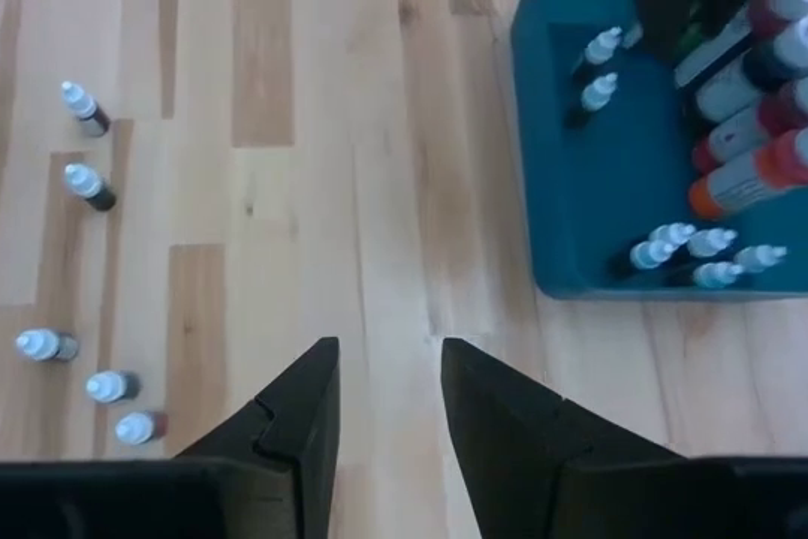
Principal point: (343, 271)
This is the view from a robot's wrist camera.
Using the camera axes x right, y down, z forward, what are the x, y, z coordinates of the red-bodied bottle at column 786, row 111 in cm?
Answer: (27.6, -10.1, 30.0)
